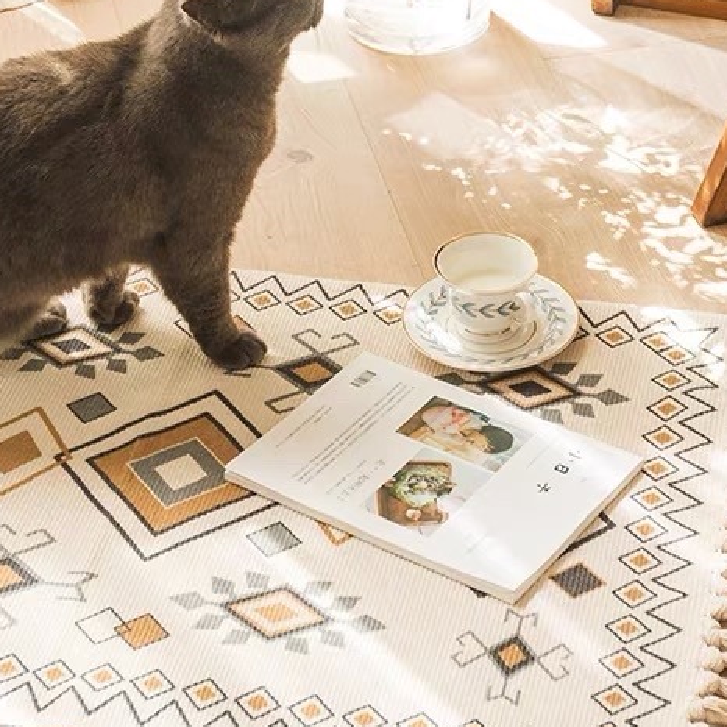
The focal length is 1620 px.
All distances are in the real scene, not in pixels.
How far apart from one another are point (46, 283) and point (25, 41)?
0.82m

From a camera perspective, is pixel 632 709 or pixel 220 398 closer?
pixel 632 709

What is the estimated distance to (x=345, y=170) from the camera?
2113 mm

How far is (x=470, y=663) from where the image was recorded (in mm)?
1487

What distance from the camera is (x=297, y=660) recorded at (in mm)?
1496

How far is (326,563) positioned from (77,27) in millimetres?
1142

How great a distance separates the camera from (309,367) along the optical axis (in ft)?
5.98

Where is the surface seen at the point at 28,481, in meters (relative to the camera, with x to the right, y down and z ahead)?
(-0.35, 0.12, 1.68)

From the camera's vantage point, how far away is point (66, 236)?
164 centimetres

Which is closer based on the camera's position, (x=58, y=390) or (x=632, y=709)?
(x=632, y=709)

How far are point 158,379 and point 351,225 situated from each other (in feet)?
1.19

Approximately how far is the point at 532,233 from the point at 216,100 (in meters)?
0.51

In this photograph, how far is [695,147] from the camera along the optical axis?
7.01 feet

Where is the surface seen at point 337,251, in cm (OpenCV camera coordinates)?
(-3, -14, 199)

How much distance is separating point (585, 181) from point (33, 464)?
812mm

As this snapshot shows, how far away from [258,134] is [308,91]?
0.56 metres

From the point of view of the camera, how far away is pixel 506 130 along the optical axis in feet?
7.14

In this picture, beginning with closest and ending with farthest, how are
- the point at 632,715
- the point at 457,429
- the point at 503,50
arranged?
the point at 632,715
the point at 457,429
the point at 503,50

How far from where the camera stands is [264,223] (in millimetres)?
2038

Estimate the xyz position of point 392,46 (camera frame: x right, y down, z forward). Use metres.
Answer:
(0.04, -0.46, 2.33)

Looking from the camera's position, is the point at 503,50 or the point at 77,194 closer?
the point at 77,194

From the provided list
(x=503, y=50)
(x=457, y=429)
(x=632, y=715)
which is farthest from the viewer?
(x=503, y=50)

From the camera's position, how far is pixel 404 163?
212 cm
